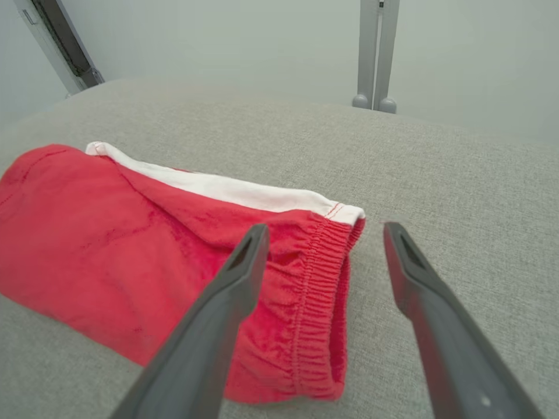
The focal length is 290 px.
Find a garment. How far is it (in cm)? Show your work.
Location: (134, 255)
Edges: (142, 364), (187, 172)
Apparent span = sqrt((187 - 142)^2 + (364 - 172)^2) = 197 px
Real span ≈ 13.5 cm
Depth = focal length * real span / apparent span = 290 * 13.5 / 197 = 19.9 cm
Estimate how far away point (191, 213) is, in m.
0.20
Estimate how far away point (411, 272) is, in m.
0.08
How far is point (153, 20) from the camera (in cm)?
79.6
